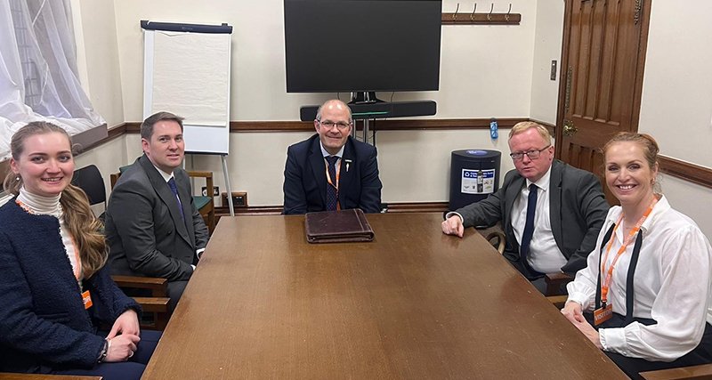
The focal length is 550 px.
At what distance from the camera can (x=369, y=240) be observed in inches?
81.7

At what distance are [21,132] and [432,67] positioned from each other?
3109mm

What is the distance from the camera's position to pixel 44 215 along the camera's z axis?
1588 millimetres

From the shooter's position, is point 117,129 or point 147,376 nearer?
point 147,376

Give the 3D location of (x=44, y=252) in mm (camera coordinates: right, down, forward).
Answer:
(-878, 175, 1554)

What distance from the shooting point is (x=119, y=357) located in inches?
63.1

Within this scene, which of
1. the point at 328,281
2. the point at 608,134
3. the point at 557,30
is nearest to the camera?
the point at 328,281

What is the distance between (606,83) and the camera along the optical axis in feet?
11.3

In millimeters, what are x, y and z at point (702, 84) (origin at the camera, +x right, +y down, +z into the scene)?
(1632, -494, 2600)

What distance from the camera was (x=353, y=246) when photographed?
2023mm

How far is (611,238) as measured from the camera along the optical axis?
177 cm

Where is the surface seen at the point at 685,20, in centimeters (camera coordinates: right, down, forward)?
(161, -83, 270)

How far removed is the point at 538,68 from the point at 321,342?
3716 millimetres

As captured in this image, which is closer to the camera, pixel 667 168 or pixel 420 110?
pixel 667 168

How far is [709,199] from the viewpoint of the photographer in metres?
2.56

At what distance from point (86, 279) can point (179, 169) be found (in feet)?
2.80

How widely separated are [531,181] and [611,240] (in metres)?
0.59

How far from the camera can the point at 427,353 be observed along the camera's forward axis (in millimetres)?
1275

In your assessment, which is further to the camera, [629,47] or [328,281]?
[629,47]

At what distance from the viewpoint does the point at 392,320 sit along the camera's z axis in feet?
4.70

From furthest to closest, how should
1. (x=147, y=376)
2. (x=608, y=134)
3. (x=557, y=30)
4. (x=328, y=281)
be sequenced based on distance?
(x=557, y=30), (x=608, y=134), (x=328, y=281), (x=147, y=376)

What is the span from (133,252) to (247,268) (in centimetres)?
59

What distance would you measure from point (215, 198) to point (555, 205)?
3.06 metres
